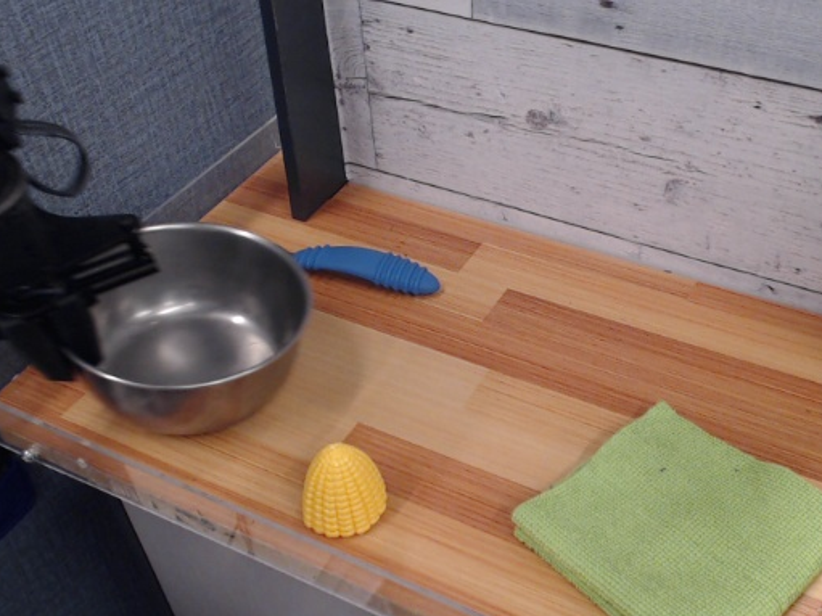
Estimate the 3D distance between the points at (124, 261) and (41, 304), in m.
0.04
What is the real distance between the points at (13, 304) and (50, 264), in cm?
3.2
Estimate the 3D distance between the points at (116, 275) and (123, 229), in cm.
2.4
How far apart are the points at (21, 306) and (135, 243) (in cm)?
5.4
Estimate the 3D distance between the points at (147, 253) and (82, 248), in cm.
2.9
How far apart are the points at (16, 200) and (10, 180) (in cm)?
0.9
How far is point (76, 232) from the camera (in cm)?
41.3
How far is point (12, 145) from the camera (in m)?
0.36
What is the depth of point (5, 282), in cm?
39.3
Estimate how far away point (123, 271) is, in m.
0.43
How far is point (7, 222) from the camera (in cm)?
37.3
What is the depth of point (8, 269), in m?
0.39
